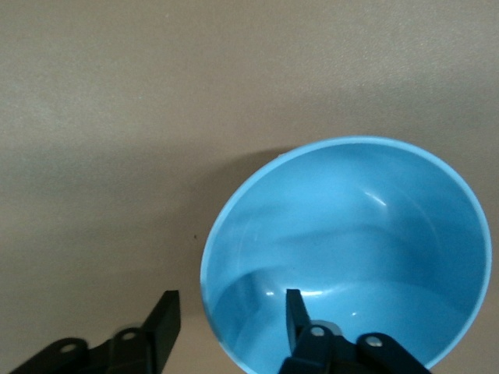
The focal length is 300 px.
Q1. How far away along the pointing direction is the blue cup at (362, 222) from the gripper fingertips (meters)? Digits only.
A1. 0.018

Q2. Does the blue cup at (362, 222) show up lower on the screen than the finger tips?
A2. no

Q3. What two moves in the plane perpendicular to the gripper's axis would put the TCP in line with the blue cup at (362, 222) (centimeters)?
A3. right: 7.6, up: 4.2

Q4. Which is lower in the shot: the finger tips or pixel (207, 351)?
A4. pixel (207, 351)

